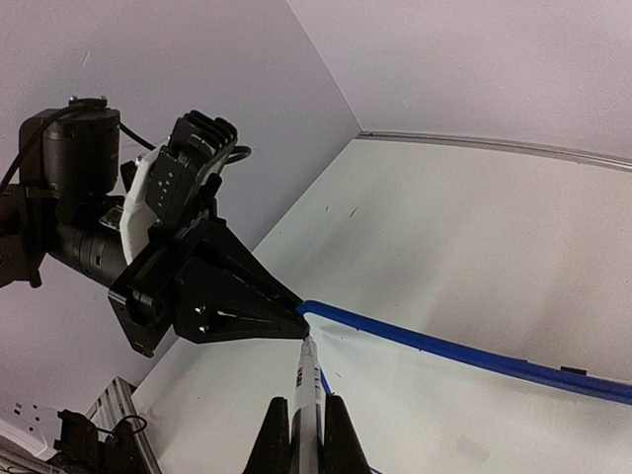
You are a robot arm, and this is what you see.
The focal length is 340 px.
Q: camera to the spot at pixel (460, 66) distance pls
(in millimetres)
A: Around 457 millimetres.
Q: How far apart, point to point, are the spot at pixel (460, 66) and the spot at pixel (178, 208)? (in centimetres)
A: I'd say 50.3 centimetres.
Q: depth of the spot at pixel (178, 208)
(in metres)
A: Somewhere near 0.147 metres.
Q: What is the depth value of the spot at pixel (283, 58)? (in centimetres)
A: Roughly 60.7 centimetres from the viewpoint.
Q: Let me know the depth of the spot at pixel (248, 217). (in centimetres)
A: 64.6 centimetres, roughly.
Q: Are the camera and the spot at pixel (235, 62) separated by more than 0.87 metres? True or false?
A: false
